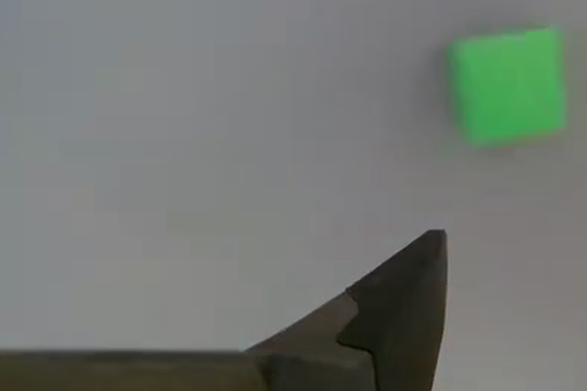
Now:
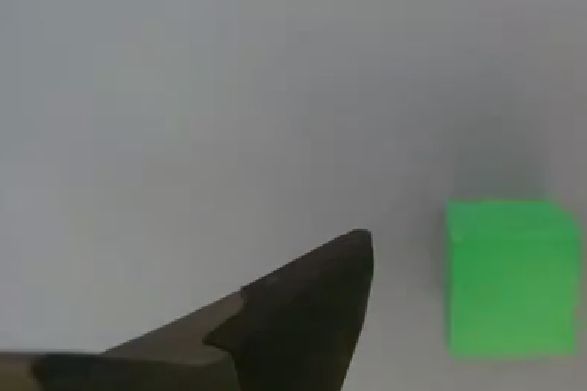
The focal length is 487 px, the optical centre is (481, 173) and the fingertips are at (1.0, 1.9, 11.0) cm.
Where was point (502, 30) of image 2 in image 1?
out of view
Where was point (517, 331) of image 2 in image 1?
[522, 120]
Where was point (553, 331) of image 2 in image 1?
[549, 116]
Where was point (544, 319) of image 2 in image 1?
[541, 108]
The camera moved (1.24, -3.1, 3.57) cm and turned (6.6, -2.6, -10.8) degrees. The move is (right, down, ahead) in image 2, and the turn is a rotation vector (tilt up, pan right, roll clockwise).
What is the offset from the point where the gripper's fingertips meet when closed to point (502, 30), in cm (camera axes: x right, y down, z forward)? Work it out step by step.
In image 1: out of view, so can't triangulate
Depth by eye ≈ 12.8 cm
Right of the camera = (x − centre x) × depth ÷ focal length = (502 − 481) × 12.8 ÷ 487 = 0.6 cm
Down from the camera = (y − centre y) × depth ÷ focal length = (30 − 173) × 12.8 ÷ 487 = -3.8 cm
Offset = (right, down, depth) − fingertips = (0.6, -3.8, 12.8) − (1.0, 1.9, 11.0) = (-0.4, -5.7, 1.8) cm
Between the fingers? no
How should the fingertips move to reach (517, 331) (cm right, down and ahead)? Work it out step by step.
In image 1: (522, 120)
Lens distortion: small
Corrected for the turn = (522, 120) rotated by (-6.6, 2.6, 10.8) degrees = (548, 187)
Parallax in y = 187 − 331 = -144 px
Pixels from centre = 187 − 173 = 14 px
Depth = (focal length × move down − pixels from centre × move ahead) ÷ parallax = (487 × (-3.1) − 14 × 3.57) ÷ (-144) = (-1509.7 − 49.98) ÷ (-144) = -1559.68 ÷ (-144) = 10.8 cm
Right of the camera = (x − centre x) × depth ÷ focal length = (517 − 481) × 10.8 ÷ 487 = 0.8 cm
Down from the camera = (y − centre y) × depth ÷ focal length = (331 − 173) × 10.8 ÷ 487 = 3.5 cm
Offset = (right, down, depth) − fingertips = (0.8, 3.5, 10.8) − (1.0, 1.9, 11.0) = (-0.2, 1.6, -0.2) cm
Between the fingers? maybe
